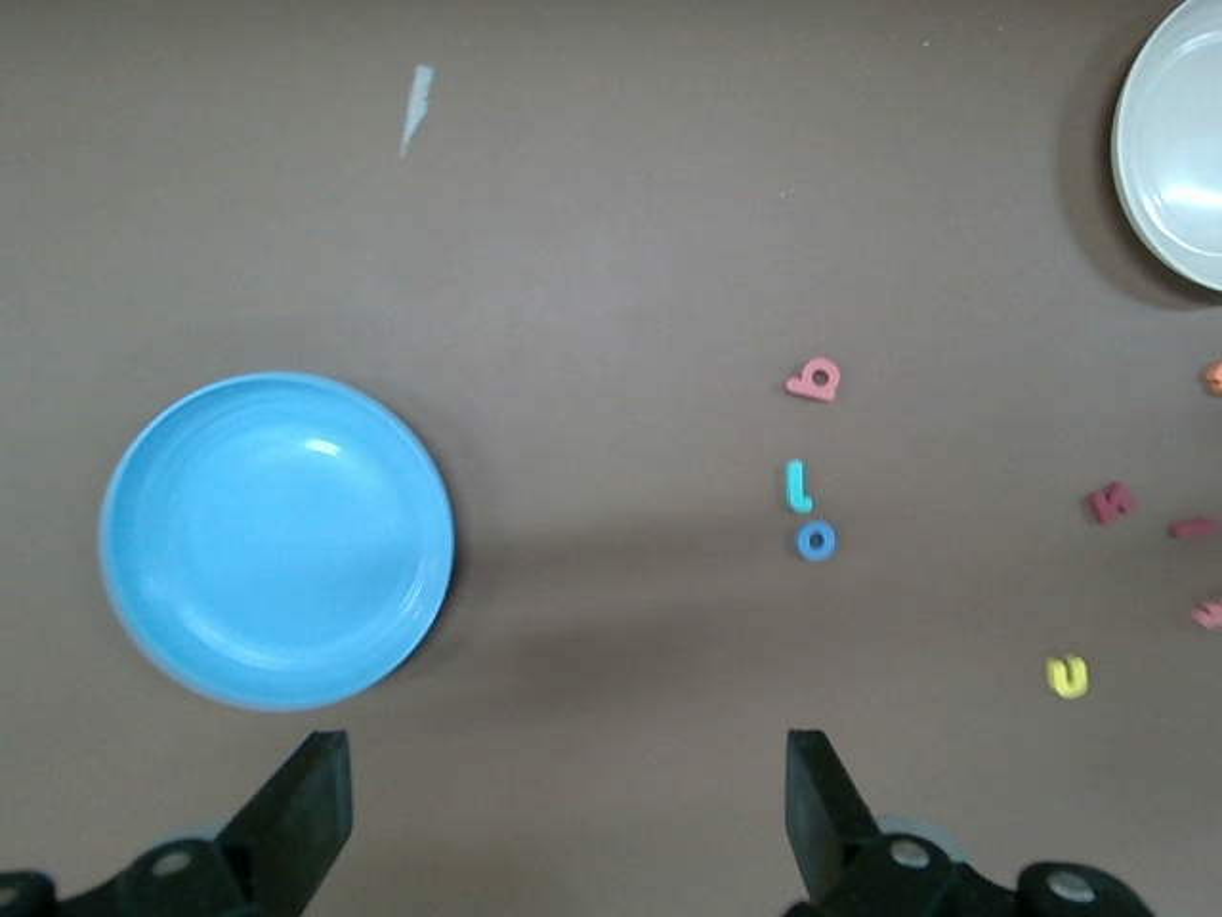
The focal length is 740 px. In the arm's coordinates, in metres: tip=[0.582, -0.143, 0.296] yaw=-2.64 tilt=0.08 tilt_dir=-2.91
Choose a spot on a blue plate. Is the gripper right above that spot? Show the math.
Blue plate: pixel (277, 549)
Where the gripper would land: (562, 513)
Error right in the picture ≈ -0.172 m
Error up in the picture ≈ -0.015 m
Picture right, in the arm's axes = (cos(yaw), sin(yaw)) = (cos(-2.64), sin(-2.64)) = (-0.877, -0.481)
Picture up, in the arm's axes = (-sin(yaw), cos(yaw)) = (0.481, -0.877)
Move = error right × picture right + error up × picture up = -0.172 × (-0.877, -0.481) + (-0.015) × (0.481, -0.877) = (0.144, 0.096) m
New position = tip + move = (0.582, -0.143) + (0.144, 0.096) = (0.726, -0.047) m
Distance to move = √(0.144² + 0.096²) = 0.173 m
Lined up (within 0.02 m)? 0.173 ≥ 0.02, so no
